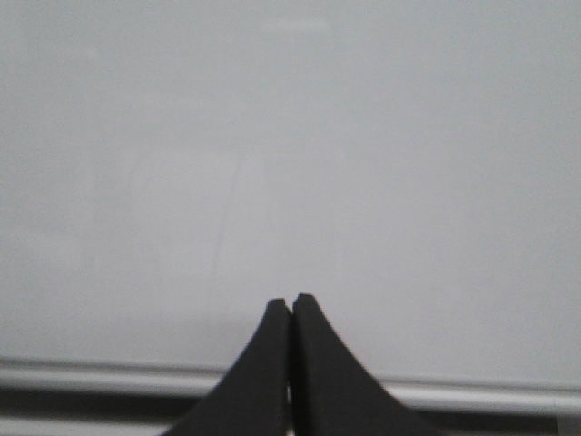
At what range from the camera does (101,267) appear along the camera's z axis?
26.8cm

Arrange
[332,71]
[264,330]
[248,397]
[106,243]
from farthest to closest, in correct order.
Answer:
1. [106,243]
2. [332,71]
3. [264,330]
4. [248,397]

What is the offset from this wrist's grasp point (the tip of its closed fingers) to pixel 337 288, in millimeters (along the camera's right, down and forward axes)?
(25, 17, 151)

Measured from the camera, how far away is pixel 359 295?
10.61 inches

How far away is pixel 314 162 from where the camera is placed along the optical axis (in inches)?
9.86

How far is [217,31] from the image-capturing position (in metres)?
0.23

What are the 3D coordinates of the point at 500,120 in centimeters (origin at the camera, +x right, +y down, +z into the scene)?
(11.4, -4.8, 24.7)

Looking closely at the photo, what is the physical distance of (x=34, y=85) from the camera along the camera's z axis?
0.24 m

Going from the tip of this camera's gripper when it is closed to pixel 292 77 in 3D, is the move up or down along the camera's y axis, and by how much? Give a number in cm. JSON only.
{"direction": "up", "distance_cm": 10.1}

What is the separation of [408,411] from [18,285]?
27.5cm

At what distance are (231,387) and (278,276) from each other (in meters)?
0.19

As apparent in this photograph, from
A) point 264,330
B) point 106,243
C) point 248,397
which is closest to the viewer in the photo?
point 248,397

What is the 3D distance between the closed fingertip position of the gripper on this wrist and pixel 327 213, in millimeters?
146

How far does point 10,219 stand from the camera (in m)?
0.26

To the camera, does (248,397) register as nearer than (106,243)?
Yes

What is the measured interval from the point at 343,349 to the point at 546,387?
0.27 metres

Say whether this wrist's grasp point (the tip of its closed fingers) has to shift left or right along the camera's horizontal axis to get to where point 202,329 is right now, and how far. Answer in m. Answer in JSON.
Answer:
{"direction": "left", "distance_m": 0.058}

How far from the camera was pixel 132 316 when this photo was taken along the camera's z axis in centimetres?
27.8

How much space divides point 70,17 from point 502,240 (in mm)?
265

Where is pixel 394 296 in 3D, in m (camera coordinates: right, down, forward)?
(0.061, 0.054, 0.271)

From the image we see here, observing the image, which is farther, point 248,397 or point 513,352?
point 513,352

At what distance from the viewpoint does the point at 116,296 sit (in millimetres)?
274

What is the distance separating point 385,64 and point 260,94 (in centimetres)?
6.9

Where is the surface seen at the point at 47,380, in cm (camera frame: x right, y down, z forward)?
(-15.7, 11.0, 28.6)

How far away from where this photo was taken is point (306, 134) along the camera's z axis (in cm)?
24.6

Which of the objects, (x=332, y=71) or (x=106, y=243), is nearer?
(x=332, y=71)

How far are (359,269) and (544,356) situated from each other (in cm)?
13.4
